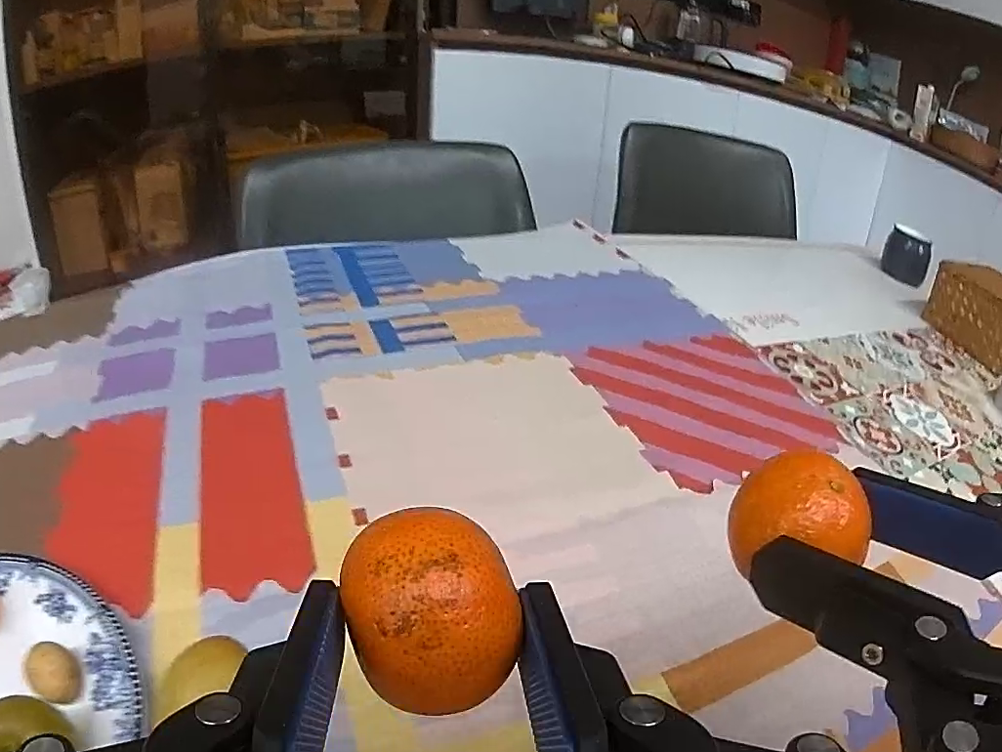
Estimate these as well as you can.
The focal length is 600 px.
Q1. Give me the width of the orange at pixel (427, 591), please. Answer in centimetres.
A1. About 3.3 centimetres

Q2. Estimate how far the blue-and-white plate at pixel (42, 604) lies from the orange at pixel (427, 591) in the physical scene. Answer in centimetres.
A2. About 24.8 centimetres

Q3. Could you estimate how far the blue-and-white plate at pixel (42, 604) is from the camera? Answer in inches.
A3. About 9.8 inches

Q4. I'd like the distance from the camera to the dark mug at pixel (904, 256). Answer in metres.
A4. About 0.713 metres

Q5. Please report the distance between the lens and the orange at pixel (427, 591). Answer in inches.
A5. About 4.1 inches

